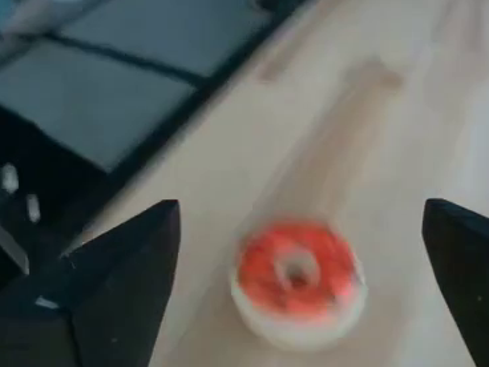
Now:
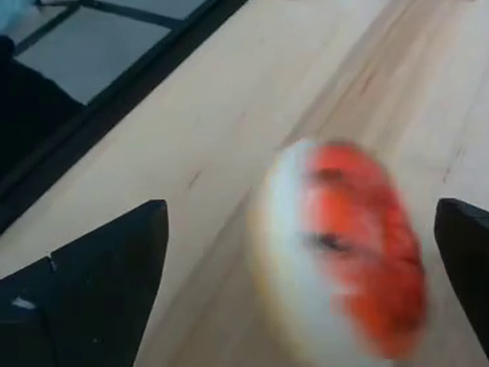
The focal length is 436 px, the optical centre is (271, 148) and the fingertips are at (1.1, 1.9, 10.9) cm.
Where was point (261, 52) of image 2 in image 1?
[250, 126]
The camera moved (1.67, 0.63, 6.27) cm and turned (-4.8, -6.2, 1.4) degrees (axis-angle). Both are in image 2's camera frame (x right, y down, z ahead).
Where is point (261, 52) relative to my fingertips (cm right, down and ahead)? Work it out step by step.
Match in image 1: (250, 126)
Lens distortion: small
With the camera's turn undone = (250, 126) rotated by (4.8, 6.2, -1.4) degrees = (296, 89)
Shift in y = 89 - 52 = 37 px
Pixels from centre = 89 - 148 = -59 px
Depth = (focal length * move down - pixels from centre * move ahead) / shift = (436 * 0.63 - (-59) * 6.27) / 37 = (274.68 - (-369.93)) / 37 = 644.61 / 37 = 17.4 cm
Right of the camera = (x - centre x) * depth / focal length = (261 - 271) * 17.4 / 436 = -0.4 cm
Down from the camera = (y - centre y) * depth / focal length = (52 - 148) * 17.4 / 436 = -3.8 cm
From the fingertips = (right, down, depth) - fingertips = (-0.4, -3.8, 17.4) - (1.1, 1.9, 10.9) = (-1.5, -5.7, 6.5) cm
Would the fingertips close on that exact spot? no
